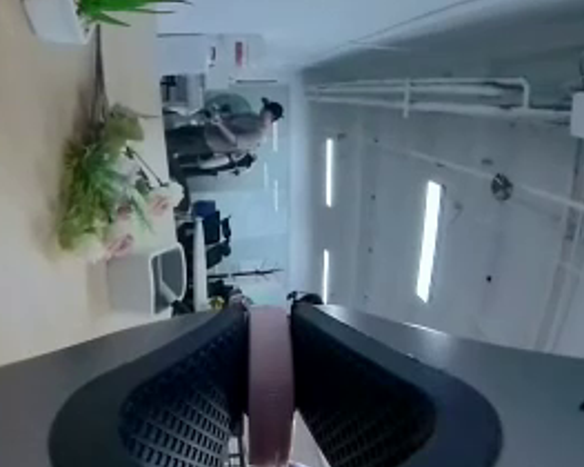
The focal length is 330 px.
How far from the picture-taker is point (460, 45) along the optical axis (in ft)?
9.146

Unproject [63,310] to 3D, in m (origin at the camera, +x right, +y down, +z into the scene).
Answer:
(-0.220, 0.086, 0.297)

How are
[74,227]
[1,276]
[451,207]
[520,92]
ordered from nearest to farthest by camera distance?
[1,276] < [74,227] < [520,92] < [451,207]

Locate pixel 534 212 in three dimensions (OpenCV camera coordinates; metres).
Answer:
(2.229, -0.088, 2.807)

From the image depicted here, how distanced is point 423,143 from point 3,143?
4.492 meters

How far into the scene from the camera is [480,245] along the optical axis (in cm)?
358.7

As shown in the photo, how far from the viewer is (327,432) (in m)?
0.096

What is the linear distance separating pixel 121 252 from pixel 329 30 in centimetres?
252.4

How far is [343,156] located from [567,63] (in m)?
3.399

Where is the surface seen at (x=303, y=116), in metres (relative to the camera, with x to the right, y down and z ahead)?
(0.180, -1.708, 4.755)

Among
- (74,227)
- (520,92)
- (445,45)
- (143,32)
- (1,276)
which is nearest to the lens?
(1,276)

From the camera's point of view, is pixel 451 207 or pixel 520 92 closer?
pixel 520 92

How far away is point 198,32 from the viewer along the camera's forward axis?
7.006ft

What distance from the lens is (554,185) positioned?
2499 millimetres

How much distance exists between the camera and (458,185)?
12.218ft

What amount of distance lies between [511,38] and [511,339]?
9.496ft

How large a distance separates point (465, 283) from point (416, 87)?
2.377 m

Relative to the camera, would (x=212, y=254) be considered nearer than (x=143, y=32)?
No

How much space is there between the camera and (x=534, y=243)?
287.2 cm

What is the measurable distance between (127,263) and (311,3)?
1.672m

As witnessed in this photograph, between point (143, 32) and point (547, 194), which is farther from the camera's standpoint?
point (547, 194)

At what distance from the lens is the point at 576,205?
1.807m

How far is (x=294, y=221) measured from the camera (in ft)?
16.565
